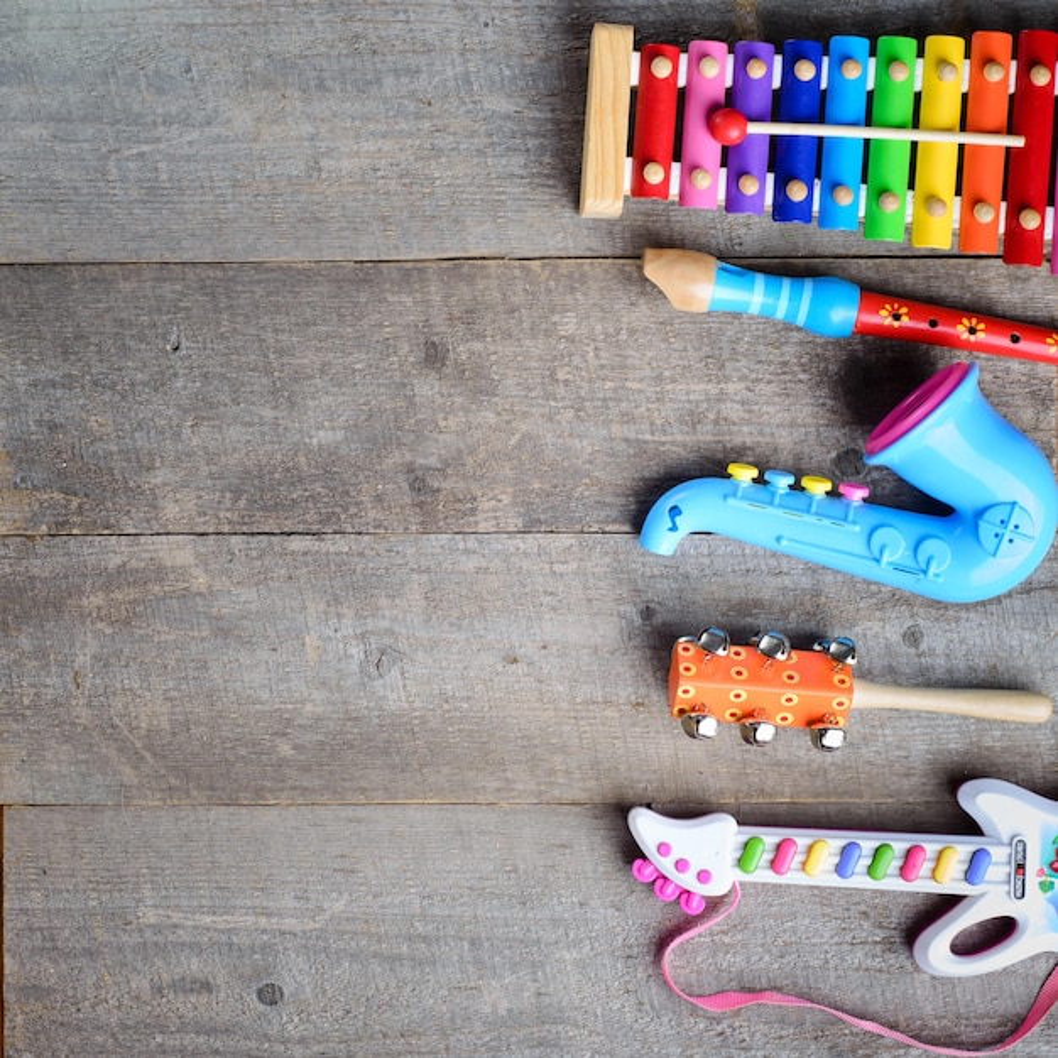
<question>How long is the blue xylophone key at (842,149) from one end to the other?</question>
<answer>3.7 in</answer>
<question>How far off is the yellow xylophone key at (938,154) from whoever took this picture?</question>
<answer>33.1 in</answer>
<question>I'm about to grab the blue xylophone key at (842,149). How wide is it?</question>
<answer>0.7 in</answer>
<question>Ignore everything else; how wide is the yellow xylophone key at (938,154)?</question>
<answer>0.7 in</answer>
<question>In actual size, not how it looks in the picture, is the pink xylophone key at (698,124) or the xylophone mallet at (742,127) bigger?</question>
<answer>the xylophone mallet</answer>
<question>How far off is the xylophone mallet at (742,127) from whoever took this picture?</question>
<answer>32.6 in</answer>
